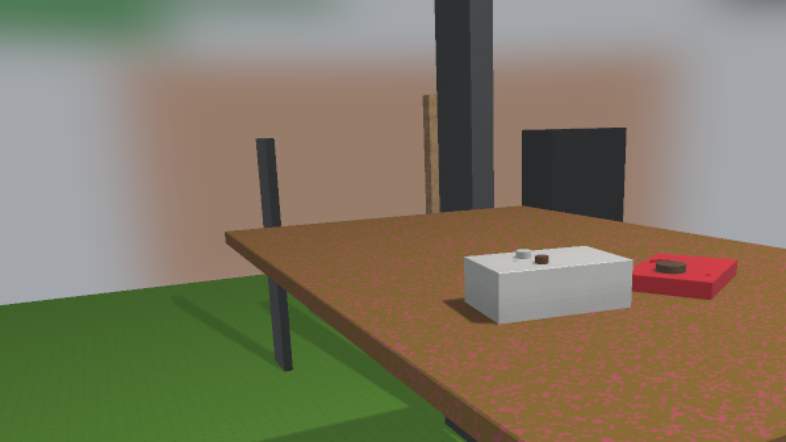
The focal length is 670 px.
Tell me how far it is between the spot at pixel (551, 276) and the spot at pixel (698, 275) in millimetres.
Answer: approx. 240 millimeters
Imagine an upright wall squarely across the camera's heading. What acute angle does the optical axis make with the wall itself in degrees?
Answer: approx. 82 deg
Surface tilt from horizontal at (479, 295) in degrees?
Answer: approx. 90 deg
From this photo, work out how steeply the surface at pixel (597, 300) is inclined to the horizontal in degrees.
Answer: approx. 90 deg
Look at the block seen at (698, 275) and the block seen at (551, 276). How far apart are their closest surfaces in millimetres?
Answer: approx. 41 millimeters
